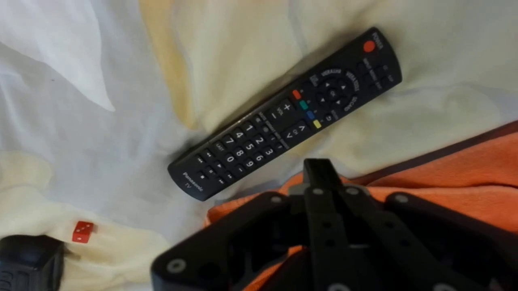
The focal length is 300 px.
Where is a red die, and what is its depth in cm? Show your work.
Location: (83, 231)
Endpoints: (78, 242), (86, 222)
Size in the image = sqrt((86 - 78)^2 + (242 - 222)^2) = 22 px
Physical size: about 2.1 cm
Distance from the camera = focal length * physical size / size in the image = 300 * 2.1 / 22 = 28.6 cm
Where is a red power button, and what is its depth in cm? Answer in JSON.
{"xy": [368, 46], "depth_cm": 21.8}
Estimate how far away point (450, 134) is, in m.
0.253
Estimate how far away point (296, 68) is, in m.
0.235
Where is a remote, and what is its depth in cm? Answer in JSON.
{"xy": [253, 121], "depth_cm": 24.5}
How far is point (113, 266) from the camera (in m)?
0.341
